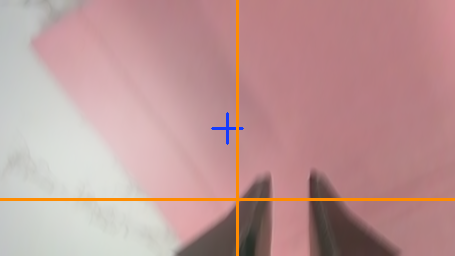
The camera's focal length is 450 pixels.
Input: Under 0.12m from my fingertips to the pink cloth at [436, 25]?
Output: yes
